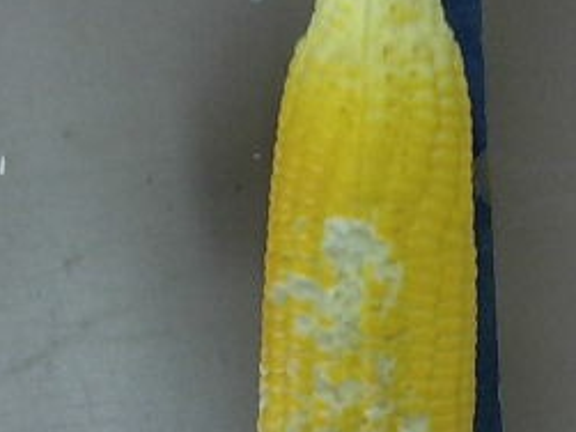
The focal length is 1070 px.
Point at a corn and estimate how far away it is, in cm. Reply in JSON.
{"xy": [370, 242], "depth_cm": 22.1}
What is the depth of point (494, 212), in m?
0.274
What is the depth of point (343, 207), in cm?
22.1
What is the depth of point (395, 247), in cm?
22.2
